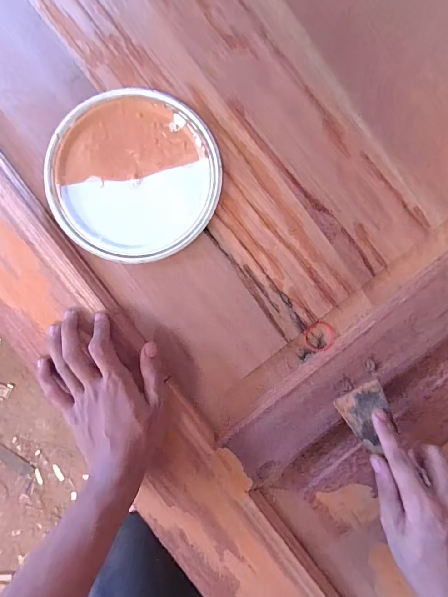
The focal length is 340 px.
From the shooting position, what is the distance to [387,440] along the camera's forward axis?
317 millimetres

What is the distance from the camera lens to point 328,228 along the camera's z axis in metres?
0.37

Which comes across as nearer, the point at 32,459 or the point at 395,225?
the point at 395,225

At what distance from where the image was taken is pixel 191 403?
0.37 m

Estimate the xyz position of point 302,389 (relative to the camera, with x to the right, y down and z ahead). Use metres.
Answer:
(0.083, 0.097, 0.360)

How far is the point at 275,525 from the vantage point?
0.36 metres

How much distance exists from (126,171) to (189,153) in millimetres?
71

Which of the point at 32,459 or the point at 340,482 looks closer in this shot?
the point at 340,482

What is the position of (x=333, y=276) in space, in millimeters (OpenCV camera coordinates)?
(119, -24, 369)

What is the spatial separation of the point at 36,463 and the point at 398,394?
132.7 centimetres

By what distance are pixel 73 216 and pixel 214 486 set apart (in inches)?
12.60

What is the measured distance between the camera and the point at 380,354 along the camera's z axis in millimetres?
364

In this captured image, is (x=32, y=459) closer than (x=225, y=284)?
No

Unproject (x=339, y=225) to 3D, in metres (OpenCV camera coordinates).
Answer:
(0.126, -0.080, 0.370)

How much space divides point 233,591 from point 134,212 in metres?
0.42

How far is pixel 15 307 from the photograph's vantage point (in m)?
0.35

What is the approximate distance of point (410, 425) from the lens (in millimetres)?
370

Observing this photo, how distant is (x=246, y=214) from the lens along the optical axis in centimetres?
36.8

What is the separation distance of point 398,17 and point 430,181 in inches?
7.27

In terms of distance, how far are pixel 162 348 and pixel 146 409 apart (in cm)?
6.8

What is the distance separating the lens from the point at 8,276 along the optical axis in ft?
1.15
